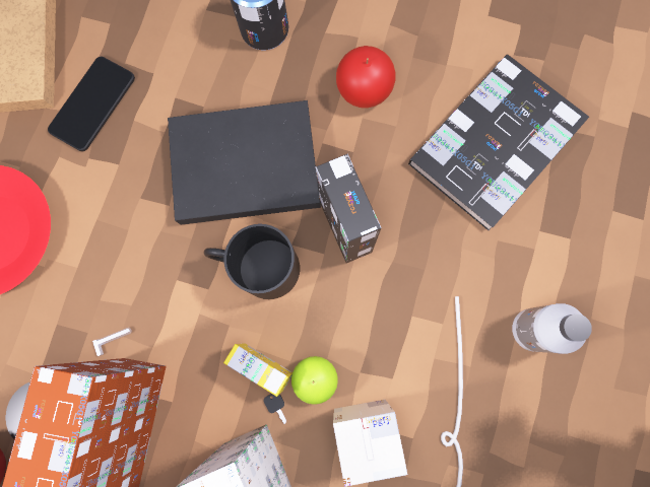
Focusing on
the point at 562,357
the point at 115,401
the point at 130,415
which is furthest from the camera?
the point at 562,357

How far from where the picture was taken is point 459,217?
0.73m

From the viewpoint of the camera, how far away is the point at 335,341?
701 millimetres

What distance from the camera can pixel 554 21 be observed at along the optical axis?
0.78m

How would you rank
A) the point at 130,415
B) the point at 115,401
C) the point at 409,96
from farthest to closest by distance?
the point at 409,96 > the point at 130,415 > the point at 115,401

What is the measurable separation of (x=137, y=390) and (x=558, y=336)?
492 mm

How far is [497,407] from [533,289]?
0.17 metres

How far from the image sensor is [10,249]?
732 mm

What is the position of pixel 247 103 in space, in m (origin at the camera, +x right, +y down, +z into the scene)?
(-0.116, -0.208, 0.768)

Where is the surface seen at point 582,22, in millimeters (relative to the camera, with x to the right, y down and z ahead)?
(388, -333, 777)

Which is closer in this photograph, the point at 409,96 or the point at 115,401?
the point at 115,401

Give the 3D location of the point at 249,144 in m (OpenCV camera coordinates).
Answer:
(-0.106, -0.139, 0.725)

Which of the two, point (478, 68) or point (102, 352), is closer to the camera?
point (102, 352)

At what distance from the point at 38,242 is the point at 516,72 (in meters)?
0.72

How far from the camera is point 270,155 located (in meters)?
0.72

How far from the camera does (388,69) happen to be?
699 millimetres

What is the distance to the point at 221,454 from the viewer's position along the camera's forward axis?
57.5 centimetres

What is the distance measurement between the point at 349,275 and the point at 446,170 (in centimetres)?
19.8

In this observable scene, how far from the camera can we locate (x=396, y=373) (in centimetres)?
69.1

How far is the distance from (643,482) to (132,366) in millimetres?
659

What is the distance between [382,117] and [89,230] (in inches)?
17.86

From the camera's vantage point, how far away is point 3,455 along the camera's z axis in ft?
2.18
